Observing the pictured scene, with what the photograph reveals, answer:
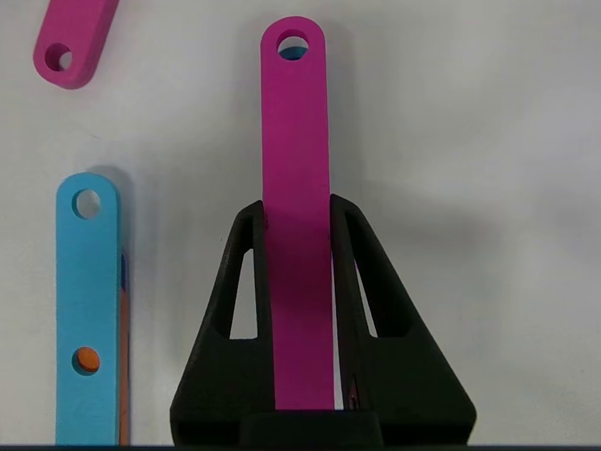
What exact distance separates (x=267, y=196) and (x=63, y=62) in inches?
3.35

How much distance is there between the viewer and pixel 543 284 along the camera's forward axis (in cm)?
13.6

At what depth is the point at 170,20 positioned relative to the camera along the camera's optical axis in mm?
133

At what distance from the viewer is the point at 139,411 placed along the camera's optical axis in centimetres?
13.5

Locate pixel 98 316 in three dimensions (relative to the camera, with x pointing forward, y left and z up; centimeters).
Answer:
(12.3, 6.4, -2.9)

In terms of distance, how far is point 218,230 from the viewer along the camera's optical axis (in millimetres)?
134

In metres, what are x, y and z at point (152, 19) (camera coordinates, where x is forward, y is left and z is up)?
(0.133, 0.050, 0.069)

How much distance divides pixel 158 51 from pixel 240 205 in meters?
0.058

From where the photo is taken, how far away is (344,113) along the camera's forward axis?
13.5 centimetres

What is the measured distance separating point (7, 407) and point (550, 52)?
0.715 feet

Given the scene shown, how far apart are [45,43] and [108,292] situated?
8.2 cm

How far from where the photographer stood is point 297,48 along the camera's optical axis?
132mm

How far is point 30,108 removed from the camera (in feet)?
0.434

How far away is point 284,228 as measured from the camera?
0.393 feet

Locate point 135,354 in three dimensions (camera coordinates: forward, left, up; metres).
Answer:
(0.134, 0.057, -0.044)

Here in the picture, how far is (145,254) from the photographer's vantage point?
0.134 metres

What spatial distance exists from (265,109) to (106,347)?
0.291 feet

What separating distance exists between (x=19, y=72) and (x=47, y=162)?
33 mm
